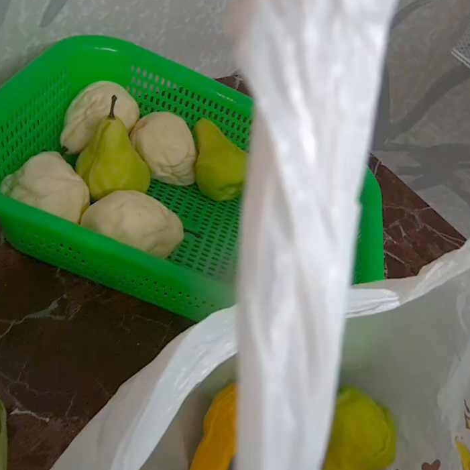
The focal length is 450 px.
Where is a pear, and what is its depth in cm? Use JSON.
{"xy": [222, 161], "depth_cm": 49.5}
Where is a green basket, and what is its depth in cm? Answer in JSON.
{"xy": [12, 128], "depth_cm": 40.1}
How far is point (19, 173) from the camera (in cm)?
38.5
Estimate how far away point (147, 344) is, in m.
0.401
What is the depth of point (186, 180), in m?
0.516
